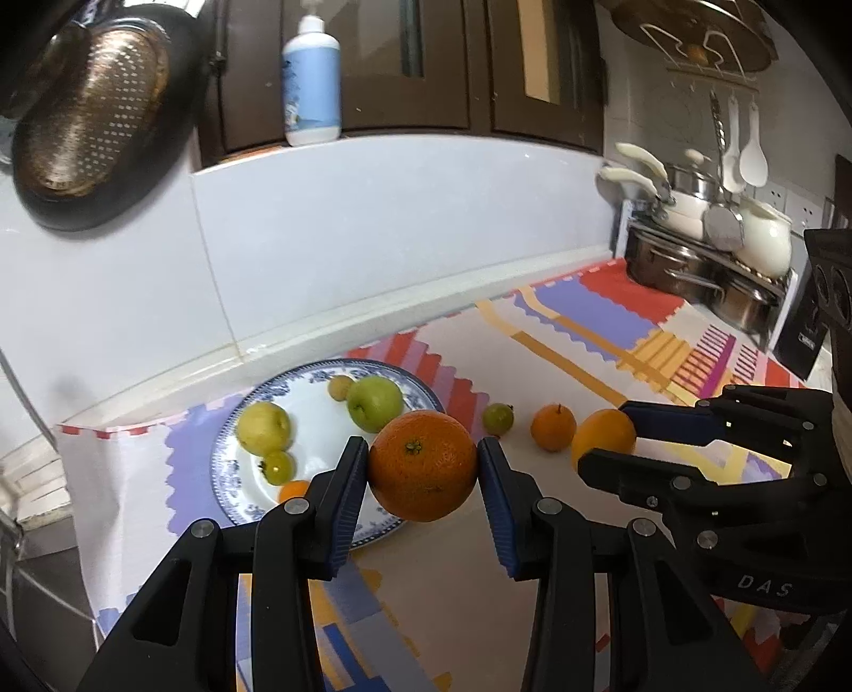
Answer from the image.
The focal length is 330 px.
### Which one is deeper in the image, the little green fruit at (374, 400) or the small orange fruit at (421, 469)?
The farther one is the little green fruit.

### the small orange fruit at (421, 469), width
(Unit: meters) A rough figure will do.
The small orange fruit at (421, 469): about 0.04 meters.

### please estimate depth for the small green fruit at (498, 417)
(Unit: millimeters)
The small green fruit at (498, 417) sits about 267 millimeters away.

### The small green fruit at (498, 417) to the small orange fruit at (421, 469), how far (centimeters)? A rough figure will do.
It comes to 18 centimeters.

